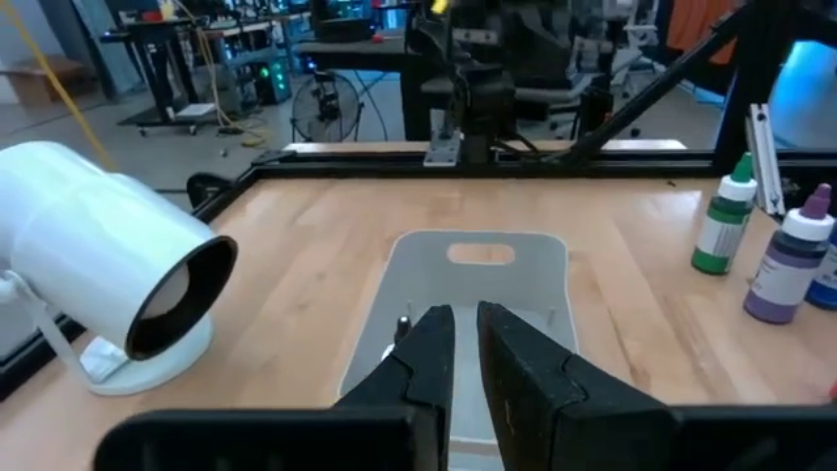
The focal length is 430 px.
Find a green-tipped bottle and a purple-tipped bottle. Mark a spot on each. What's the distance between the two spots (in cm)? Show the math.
Green-tipped bottle: pixel (730, 204), depth ≈ 38.6 cm
Purple-tipped bottle: pixel (798, 247), depth ≈ 32.5 cm
Offset in the image plane ≈ 4.0 cm
Depth offset = 38.6 - 32.5 = 6.1 cm
Distance = sqrt(offset in the image plane^2 + depth offset^2) = sqrt(4.0^2 + 6.1^2) = 7.3 cm
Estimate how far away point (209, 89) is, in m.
4.099
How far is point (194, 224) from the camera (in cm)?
31.6
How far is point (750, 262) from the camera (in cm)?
43.7
